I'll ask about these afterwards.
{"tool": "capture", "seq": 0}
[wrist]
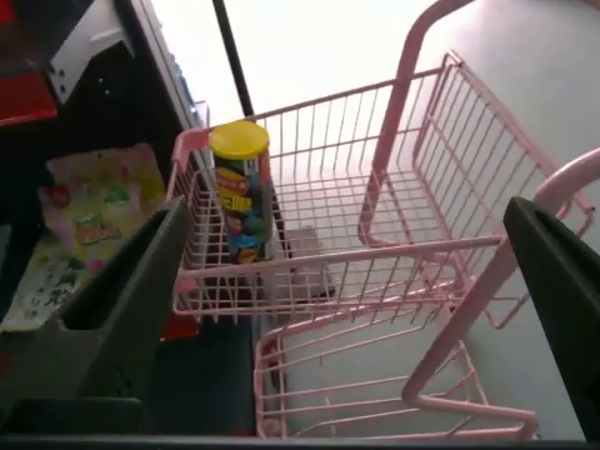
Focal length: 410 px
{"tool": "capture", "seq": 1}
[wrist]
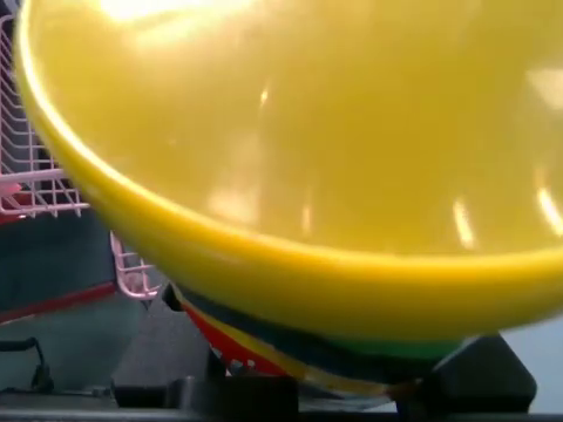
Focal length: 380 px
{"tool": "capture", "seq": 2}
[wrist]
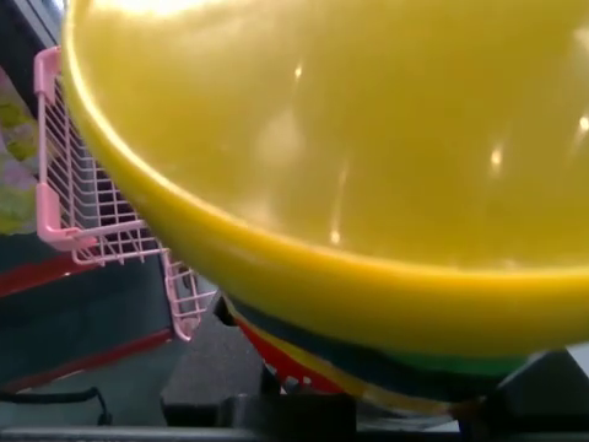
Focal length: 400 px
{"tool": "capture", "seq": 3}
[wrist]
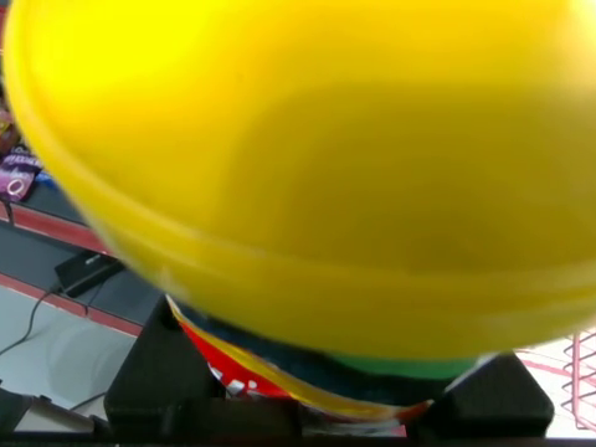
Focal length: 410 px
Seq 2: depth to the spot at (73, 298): 104.1 cm
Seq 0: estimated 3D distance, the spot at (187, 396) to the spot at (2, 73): 81.8 cm
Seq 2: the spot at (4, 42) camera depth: 60.0 cm
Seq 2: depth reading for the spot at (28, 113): 64.3 cm
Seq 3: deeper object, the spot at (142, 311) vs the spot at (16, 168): the spot at (142, 311)
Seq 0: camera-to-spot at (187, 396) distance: 99.1 cm
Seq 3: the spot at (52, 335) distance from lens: 112.3 cm
